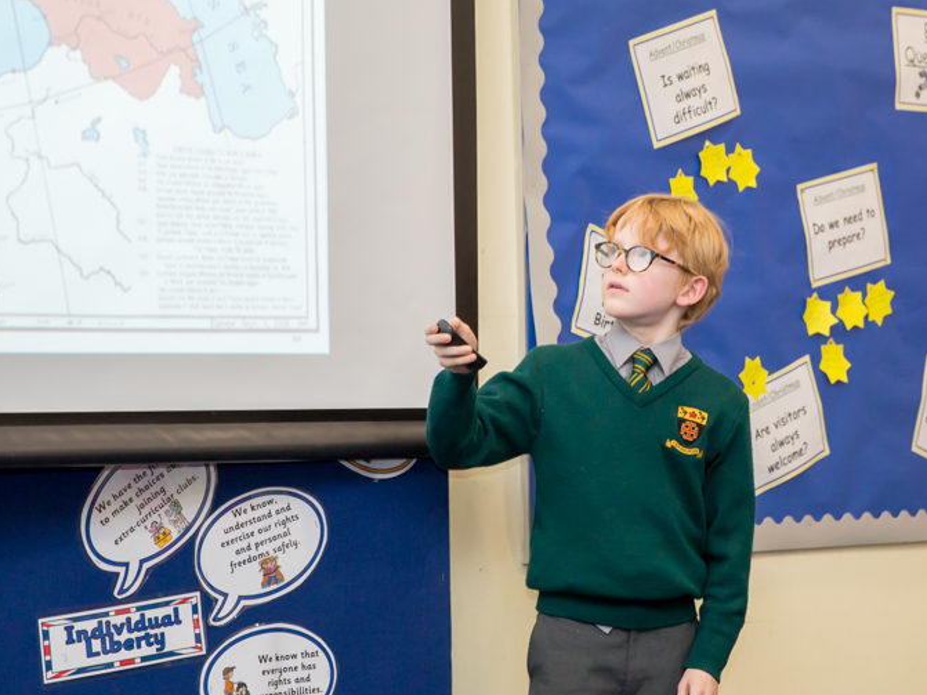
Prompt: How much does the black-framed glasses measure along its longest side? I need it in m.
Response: 0.15 m

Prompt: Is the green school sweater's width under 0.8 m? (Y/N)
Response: Y

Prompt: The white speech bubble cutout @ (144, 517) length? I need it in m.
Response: 0.24 m

